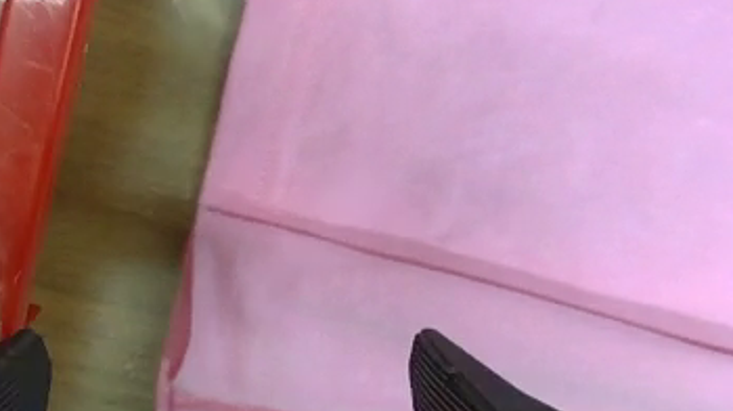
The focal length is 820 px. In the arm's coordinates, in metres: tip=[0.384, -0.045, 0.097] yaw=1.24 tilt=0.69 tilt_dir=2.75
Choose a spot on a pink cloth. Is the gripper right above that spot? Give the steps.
Pink cloth: at (572, 105)
Going straight down, the gripper lands at: (222, 261)
Gap right in the picture ~ 0.094 m
Gap up in the picture ~ 0.043 m
Picture right, in the arm's axes = (cos(yaw), sin(yaw)) = (cos(1.24), sin(1.24)) = (0.325, 0.946)
Picture up, in the arm's axes = (-sin(yaw), cos(yaw)) = (-0.946, 0.325)
Move = gap right * picture right + gap up * picture up = 0.094 * (0.325, 0.946) + 0.043 * (-0.946, 0.325) = (-0.010, 0.103) m
New position = tip + move = (0.384, -0.045) + (-0.010, 0.103) = (0.374, 0.058) m
Length of the move = sqrt((-0.010)**2 + 0.103**2) = 0.103 m
Lined up (within 0.02 m)? 0.103 >= 0.02, so no
